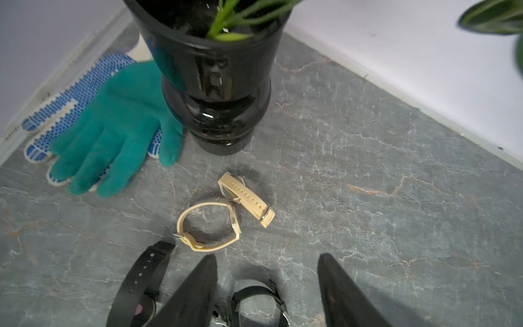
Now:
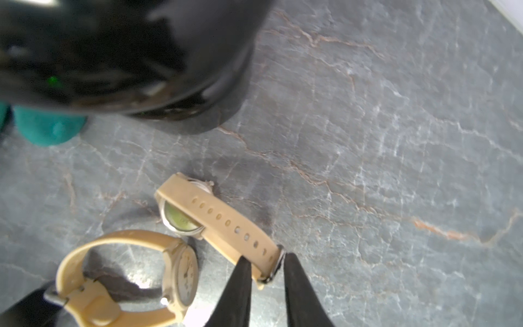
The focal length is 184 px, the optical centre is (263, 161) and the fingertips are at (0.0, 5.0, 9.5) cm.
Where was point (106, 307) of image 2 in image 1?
[197, 243]
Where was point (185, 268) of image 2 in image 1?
[236, 215]
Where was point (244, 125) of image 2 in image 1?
[253, 148]
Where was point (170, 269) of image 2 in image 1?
[232, 210]
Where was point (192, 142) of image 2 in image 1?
[230, 159]
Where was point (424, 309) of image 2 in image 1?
[365, 234]
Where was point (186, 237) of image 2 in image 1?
[233, 202]
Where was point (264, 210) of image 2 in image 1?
[269, 188]
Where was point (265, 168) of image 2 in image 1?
[266, 167]
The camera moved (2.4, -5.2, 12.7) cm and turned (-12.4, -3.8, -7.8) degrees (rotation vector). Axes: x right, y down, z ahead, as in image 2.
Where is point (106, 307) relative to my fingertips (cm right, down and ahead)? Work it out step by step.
Same point in image 1: (197, 243)
Lens distortion: small
With the camera's turn undone = (197, 243) rotated by (12.4, 3.8, 7.8) degrees = (207, 190)
Shift in y = 190 - 307 = -117 px
Pixels from centre = 190 - 161 = 29 px
Depth = (focal length × move down - pixels from centre × move ahead) / shift = (184 × (-5.2) - 29 × 12.7) / (-117) = (-956.8 - 368.3) / (-117) = -1325.1 / (-117) = 11.3 cm
Right of the camera ≈ -9.7 cm
Down from the camera ≈ 8.4 cm
Offset = (right, down, depth) - fingertips = (-9.7, 8.4, 11.3) - (0.0, 5.0, 9.5) = (-9.7, 3.4, 1.8) cm
Is that point where the fingertips would close? no
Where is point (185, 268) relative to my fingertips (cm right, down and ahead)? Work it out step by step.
Same point in image 1: (236, 215)
Lens distortion: small
With the camera's turn undone = (236, 215) rotated by (12.4, 3.8, 7.8) degrees = (245, 170)
Shift in y = 170 - 268 = -98 px
Pixels from centre = 170 - 161 = 9 px
Depth = (focal length × move down - pixels from centre × move ahead) / shift = (184 × (-5.2) - 9 × 12.7) / (-98) = (-956.8 - 114.3) / (-98) = -1071.1 / (-98) = 10.9 cm
Right of the camera ≈ -4.7 cm
Down from the camera ≈ 6.0 cm
Offset = (right, down, depth) - fingertips = (-4.7, 6.0, 10.9) - (0.0, 5.0, 9.5) = (-4.7, 1.0, 1.4) cm
Is that point where the fingertips would close? maybe
